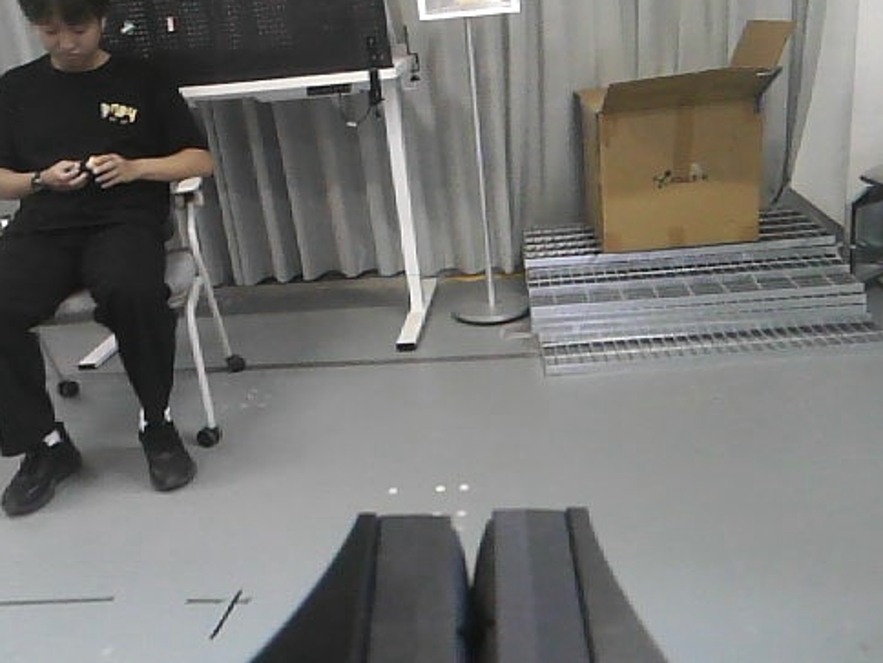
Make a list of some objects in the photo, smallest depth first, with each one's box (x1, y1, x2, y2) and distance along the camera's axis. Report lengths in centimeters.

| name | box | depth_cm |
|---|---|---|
| large cardboard box | [577, 20, 794, 252] | 276.5 |
| white standing desk | [181, 55, 436, 351] | 309.4 |

